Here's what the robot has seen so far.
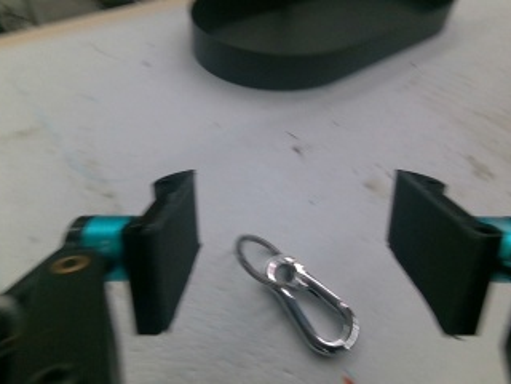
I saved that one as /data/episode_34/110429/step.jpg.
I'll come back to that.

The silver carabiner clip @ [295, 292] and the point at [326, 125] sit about 127 millimeters from each other.
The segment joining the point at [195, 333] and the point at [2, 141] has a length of 179 millimeters.
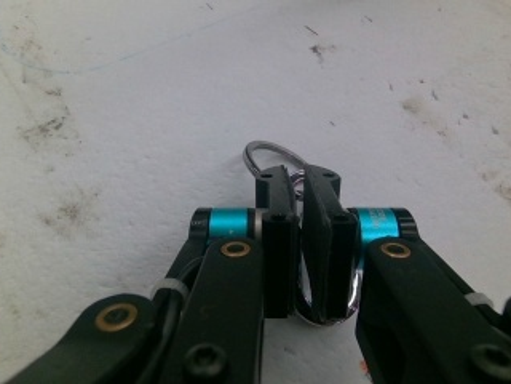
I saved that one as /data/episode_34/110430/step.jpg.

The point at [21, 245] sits 110 millimeters from the camera.
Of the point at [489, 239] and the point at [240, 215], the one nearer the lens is the point at [240, 215].
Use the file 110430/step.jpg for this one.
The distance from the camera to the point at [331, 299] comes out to 82 millimeters.
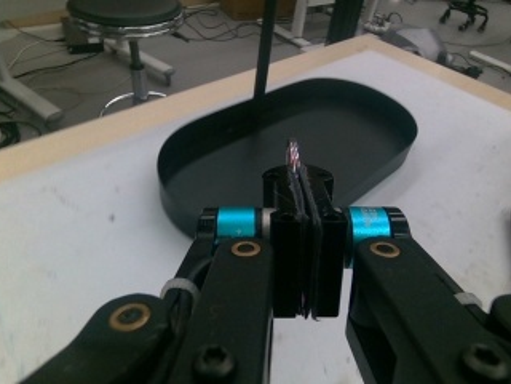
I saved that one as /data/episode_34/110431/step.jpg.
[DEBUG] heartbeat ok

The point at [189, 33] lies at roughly 2176 millimeters from the camera.
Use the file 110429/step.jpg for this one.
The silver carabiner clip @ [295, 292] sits 158 millimeters from the camera.
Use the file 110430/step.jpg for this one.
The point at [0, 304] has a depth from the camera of 102 millimeters.
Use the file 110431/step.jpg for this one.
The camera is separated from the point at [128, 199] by 297 millimeters.
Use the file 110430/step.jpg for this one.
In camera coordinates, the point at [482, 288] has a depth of 116 millimeters.
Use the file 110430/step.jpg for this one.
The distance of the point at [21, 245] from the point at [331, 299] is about 96 millimeters.
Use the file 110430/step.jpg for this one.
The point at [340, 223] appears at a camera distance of 77 millimeters.
